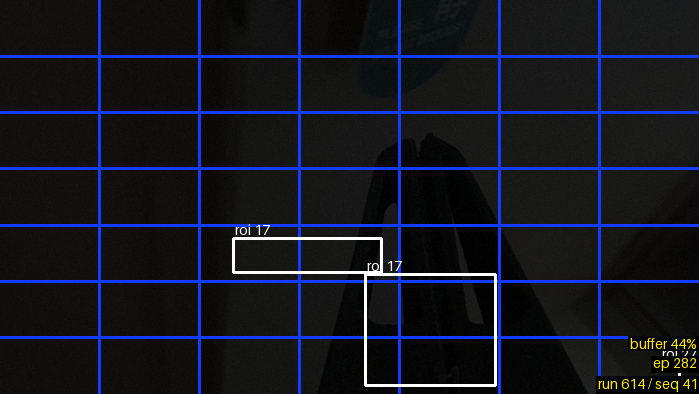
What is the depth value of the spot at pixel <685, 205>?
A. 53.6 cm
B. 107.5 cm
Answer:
B.
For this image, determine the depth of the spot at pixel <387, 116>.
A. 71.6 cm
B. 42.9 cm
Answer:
B.
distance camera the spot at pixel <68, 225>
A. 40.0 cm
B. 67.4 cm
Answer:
A.
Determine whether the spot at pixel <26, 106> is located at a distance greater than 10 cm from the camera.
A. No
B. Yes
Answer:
B.
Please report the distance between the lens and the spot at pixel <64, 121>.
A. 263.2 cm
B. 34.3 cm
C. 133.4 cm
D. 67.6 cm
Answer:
B.
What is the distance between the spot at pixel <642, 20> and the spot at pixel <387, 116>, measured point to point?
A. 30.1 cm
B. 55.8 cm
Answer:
A.
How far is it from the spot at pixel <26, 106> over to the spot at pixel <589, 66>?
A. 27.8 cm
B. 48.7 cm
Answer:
B.
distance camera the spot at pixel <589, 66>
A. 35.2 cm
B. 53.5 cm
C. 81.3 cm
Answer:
B.
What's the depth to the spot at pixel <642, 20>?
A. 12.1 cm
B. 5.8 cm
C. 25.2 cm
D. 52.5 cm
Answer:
D.
